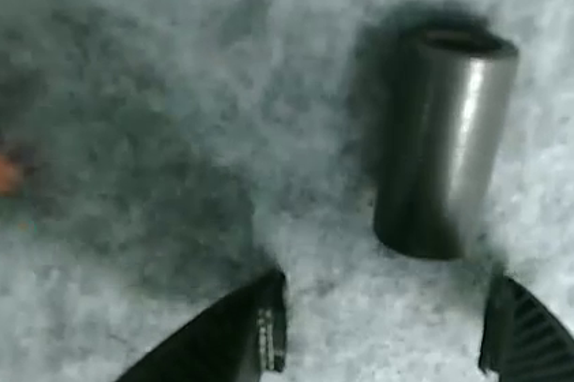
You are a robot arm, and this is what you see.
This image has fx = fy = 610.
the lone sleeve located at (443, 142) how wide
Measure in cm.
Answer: 1.9 centimetres
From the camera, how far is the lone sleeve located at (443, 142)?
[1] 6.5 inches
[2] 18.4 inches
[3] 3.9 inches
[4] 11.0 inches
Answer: 3
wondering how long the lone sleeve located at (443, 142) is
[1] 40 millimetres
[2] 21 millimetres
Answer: 1
